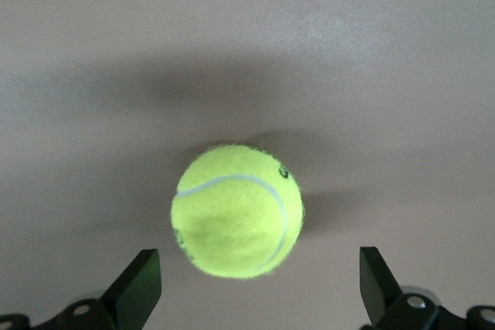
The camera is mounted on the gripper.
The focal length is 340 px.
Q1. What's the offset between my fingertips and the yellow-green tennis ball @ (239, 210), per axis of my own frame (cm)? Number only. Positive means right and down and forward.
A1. (-0.9, -2.5, -0.9)

